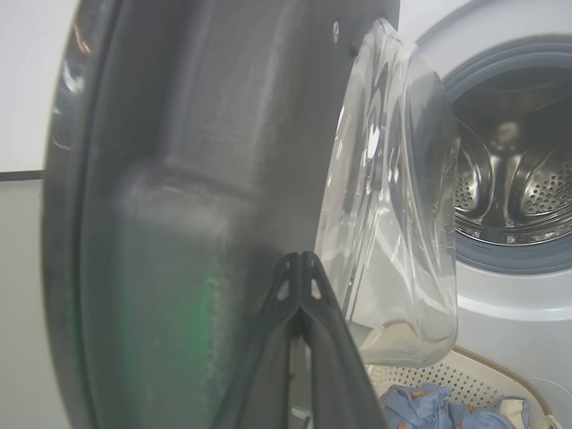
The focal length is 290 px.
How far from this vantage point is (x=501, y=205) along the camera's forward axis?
43.0cm

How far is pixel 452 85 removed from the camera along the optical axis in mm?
390

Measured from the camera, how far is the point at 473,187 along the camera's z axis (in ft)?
1.46

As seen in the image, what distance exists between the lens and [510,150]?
40.0cm

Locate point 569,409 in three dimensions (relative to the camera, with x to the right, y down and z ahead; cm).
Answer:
(50.5, 34.7, 44.6)

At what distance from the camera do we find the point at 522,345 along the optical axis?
45.1cm

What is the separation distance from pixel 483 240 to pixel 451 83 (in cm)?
25.7

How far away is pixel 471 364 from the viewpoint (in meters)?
0.49

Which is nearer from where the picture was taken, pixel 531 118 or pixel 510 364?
pixel 531 118

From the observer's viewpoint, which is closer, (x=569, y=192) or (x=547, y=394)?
(x=569, y=192)

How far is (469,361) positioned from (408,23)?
1.833 feet

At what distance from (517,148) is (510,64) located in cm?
11.7

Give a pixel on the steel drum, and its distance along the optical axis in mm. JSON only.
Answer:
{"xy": [535, 173], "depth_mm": 391}

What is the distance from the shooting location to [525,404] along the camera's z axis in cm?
42.1

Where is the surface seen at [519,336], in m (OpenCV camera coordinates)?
(0.395, 0.206, 0.448)

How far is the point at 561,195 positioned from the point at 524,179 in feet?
0.17

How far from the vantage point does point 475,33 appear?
35.6 cm
